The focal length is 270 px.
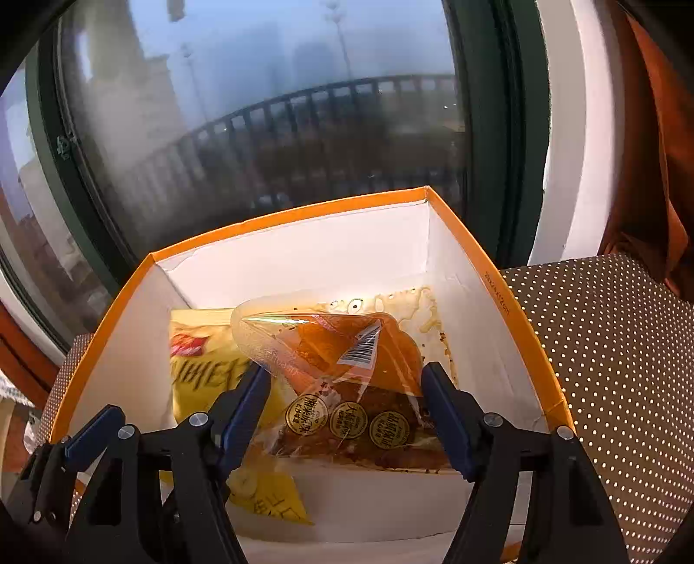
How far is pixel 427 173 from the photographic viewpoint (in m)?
0.42

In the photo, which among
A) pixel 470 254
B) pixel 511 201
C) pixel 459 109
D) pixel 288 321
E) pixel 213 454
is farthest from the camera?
pixel 511 201

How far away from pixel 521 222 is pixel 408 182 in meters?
0.22

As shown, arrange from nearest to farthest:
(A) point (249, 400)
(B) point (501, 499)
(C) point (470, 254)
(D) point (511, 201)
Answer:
(B) point (501, 499) < (A) point (249, 400) < (C) point (470, 254) < (D) point (511, 201)

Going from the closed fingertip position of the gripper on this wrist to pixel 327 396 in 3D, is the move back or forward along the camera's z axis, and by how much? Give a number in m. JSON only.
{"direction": "back", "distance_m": 0.026}

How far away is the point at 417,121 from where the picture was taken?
1.155 ft

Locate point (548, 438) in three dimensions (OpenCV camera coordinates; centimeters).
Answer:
(7.0, 4.9, 6.2)

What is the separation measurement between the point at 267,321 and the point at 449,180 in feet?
1.42

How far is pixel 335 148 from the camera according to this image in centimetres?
38.8

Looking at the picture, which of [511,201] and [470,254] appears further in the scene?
[511,201]

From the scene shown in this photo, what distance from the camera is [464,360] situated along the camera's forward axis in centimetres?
18.0

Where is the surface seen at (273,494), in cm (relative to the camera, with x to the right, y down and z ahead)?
(-4.6, 12.7, 13.3)

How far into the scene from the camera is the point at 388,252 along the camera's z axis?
253 millimetres

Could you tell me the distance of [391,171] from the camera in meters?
0.41

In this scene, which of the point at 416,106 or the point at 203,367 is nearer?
the point at 203,367

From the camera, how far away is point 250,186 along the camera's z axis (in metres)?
0.43

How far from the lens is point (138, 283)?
0.728ft

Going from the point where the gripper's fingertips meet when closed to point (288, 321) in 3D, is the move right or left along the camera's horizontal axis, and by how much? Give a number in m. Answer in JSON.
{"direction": "left", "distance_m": 0.028}

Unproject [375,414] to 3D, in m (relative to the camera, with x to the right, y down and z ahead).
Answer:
(0.012, 0.048, 0.100)

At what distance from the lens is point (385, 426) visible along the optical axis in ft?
0.32

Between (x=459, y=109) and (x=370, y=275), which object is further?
(x=459, y=109)

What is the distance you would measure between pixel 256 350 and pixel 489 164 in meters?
0.45

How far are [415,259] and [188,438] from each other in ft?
0.80

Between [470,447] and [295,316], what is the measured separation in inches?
3.67

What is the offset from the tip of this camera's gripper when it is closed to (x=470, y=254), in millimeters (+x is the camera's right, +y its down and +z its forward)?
(78, -63, 25)

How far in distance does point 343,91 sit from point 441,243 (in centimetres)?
30.4

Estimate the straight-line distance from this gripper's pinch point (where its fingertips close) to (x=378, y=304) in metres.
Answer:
0.16
